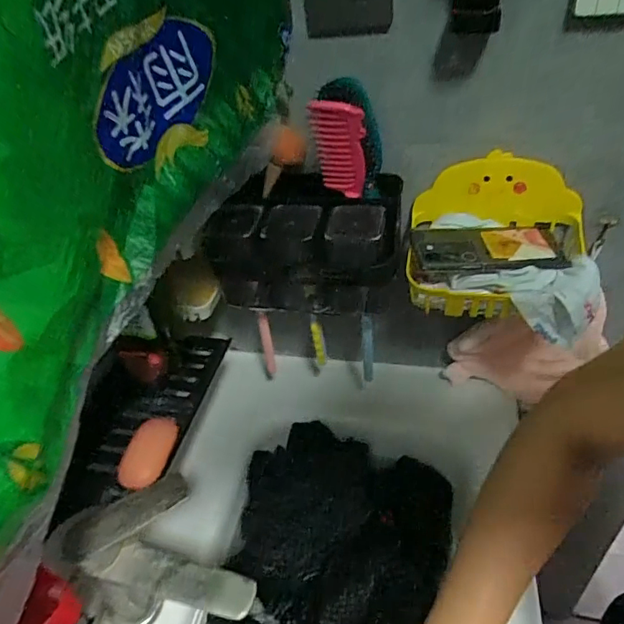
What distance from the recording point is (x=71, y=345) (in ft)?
1.048

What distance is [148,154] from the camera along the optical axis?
1.289 feet

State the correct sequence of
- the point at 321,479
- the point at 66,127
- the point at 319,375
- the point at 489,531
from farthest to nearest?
1. the point at 319,375
2. the point at 321,479
3. the point at 489,531
4. the point at 66,127

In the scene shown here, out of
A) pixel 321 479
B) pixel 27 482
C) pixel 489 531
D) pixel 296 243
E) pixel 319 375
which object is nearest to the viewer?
pixel 27 482

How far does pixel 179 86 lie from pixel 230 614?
0.459 m

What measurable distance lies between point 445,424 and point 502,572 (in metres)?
0.349

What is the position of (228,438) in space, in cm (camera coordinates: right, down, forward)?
(-12.4, 18.8, 73.3)

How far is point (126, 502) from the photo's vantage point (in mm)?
473

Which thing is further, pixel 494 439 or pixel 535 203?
pixel 494 439

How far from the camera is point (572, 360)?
673mm

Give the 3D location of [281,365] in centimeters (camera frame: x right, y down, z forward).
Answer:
(-5.0, 8.8, 81.6)

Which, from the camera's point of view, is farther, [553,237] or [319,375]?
[319,375]

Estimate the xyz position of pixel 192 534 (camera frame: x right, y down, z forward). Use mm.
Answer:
(-156, 290, 646)

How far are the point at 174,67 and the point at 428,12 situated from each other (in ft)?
0.688

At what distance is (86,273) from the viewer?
1.138 ft

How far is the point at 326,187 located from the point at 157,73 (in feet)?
0.733

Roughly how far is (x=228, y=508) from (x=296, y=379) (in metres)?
0.221

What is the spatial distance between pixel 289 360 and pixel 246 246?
0.304 metres

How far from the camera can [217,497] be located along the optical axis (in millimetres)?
688

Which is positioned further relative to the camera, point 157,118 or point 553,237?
point 553,237

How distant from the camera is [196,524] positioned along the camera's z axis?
656 millimetres

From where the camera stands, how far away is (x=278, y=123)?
52.9 centimetres

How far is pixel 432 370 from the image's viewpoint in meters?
0.780
